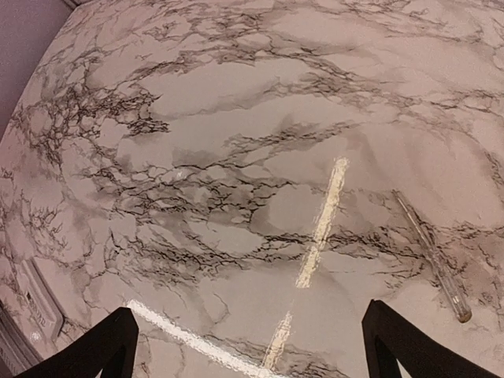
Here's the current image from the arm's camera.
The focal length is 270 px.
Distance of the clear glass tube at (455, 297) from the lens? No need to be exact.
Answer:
7 inches
